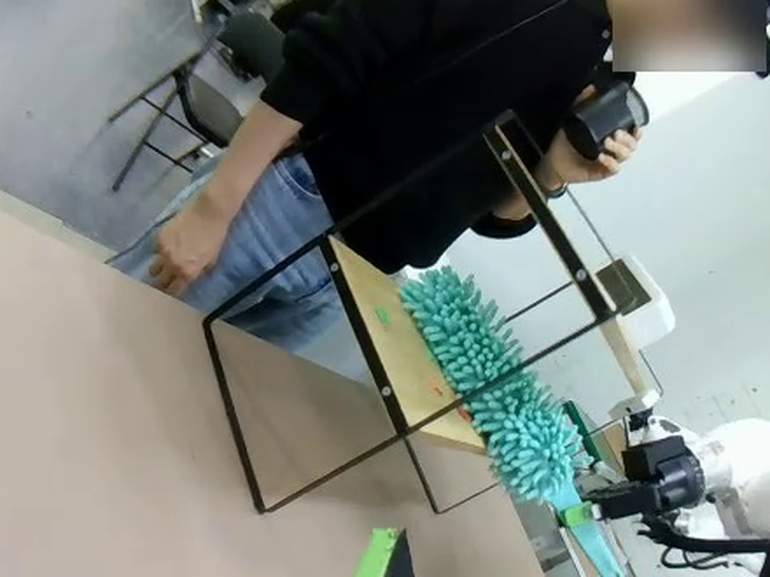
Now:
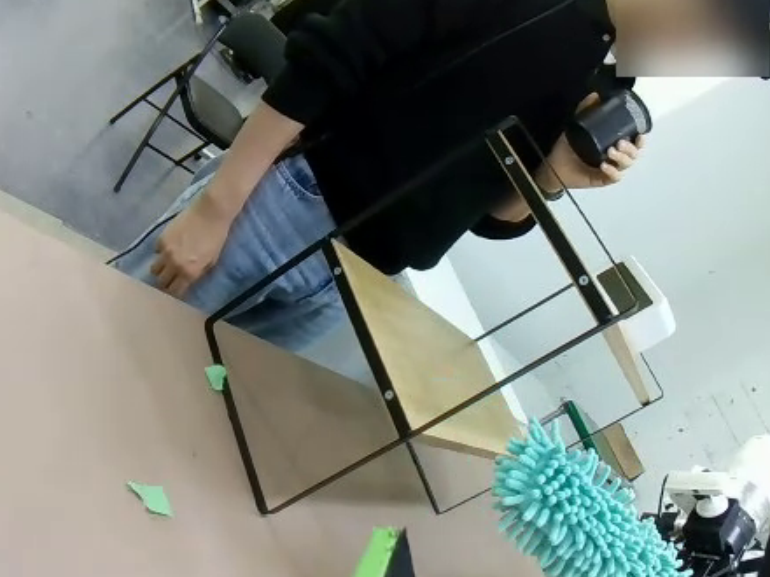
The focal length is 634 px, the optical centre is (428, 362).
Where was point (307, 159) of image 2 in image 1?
[306, 159]
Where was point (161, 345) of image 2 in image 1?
[160, 345]
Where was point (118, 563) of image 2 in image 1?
[116, 564]
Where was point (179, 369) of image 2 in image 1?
[178, 369]
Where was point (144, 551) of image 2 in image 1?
[142, 552]
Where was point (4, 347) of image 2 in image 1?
[2, 347]
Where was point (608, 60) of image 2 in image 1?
[607, 57]
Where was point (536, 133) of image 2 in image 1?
[534, 130]
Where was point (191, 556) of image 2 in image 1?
[190, 557]
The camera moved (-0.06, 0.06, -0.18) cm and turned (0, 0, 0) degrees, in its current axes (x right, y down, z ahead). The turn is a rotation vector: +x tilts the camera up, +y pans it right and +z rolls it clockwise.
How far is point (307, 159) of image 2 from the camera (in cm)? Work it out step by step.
Same point in image 1: (306, 159)
Lens distortion: too large to triangulate
Depth by eye ≈ 81.0 cm
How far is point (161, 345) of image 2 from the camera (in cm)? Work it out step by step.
Same point in image 1: (160, 345)
Lens distortion: too large to triangulate
Depth by eye ≈ 68.2 cm
